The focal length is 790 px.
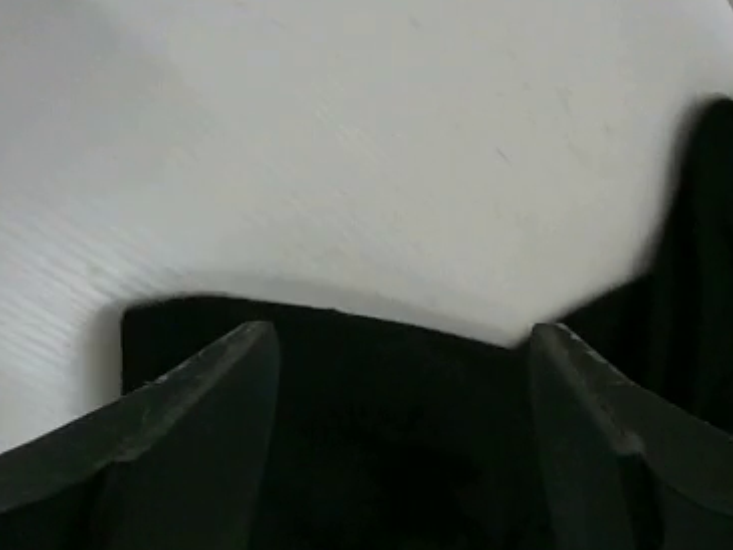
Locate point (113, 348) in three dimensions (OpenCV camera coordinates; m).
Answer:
(-0.079, 0.023, 0.253)

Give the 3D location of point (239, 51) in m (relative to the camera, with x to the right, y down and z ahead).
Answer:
(-0.046, -0.082, 0.289)

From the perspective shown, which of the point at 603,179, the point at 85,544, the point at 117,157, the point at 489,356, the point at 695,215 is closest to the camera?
the point at 85,544

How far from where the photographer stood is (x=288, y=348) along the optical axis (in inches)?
11.41

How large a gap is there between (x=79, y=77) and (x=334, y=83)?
10.2 centimetres

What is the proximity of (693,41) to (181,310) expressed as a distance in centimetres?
41.7

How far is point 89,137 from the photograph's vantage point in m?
0.252

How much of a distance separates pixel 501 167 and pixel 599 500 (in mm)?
302

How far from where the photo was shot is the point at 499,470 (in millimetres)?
357

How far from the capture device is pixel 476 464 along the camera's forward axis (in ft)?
1.137

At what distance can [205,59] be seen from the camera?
0.918 ft

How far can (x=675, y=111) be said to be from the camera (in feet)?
1.619

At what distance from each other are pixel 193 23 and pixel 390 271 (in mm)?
123

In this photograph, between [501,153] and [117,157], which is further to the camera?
[501,153]

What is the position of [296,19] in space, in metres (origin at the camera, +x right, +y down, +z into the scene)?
(-0.027, -0.100, 0.306)

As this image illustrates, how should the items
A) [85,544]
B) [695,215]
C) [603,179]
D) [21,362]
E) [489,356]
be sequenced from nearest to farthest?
[85,544], [21,362], [489,356], [603,179], [695,215]

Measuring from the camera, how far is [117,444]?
9.0 cm

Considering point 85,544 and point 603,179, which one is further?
point 603,179

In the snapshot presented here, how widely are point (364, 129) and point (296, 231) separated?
57 mm

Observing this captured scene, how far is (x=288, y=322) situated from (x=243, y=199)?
0.047m

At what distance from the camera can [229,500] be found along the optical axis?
0.389ft

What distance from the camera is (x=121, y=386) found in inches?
9.77

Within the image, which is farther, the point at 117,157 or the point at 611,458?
the point at 117,157
